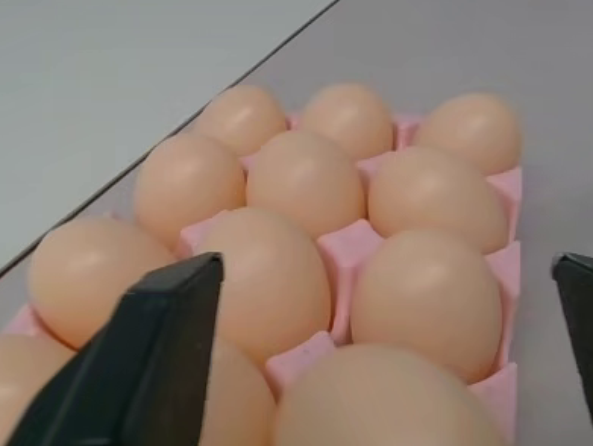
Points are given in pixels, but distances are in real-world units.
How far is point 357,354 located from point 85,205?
190 millimetres

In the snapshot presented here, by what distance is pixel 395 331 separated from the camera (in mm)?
138

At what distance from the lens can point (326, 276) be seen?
0.17 meters

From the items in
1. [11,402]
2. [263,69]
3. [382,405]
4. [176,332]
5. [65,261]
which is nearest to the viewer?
[176,332]

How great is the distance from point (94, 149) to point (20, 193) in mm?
44

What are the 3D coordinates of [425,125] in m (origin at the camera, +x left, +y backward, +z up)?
(-0.048, -0.221, 0.036)

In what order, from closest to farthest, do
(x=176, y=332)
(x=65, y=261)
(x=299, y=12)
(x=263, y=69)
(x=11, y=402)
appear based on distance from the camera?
1. (x=176, y=332)
2. (x=11, y=402)
3. (x=65, y=261)
4. (x=263, y=69)
5. (x=299, y=12)

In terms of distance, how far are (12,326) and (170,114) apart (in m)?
0.19

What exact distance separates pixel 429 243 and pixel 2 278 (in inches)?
6.95

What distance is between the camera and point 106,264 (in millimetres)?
170

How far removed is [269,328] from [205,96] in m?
0.23

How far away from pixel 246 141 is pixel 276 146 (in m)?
0.04

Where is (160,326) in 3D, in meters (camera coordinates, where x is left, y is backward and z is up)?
(0.017, -0.074, -0.013)

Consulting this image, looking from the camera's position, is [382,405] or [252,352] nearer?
[382,405]

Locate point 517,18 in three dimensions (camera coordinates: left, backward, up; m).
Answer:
(-0.144, -0.383, 0.133)

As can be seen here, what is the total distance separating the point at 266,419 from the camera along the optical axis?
0.13 meters

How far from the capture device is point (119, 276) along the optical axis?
0.17 meters

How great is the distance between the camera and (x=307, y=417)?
0.12m

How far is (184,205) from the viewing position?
0.20 m

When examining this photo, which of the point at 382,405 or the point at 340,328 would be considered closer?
the point at 382,405

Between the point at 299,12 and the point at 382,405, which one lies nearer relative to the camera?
the point at 382,405

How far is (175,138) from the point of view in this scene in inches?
8.59

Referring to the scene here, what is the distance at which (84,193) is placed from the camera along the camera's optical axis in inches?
11.16
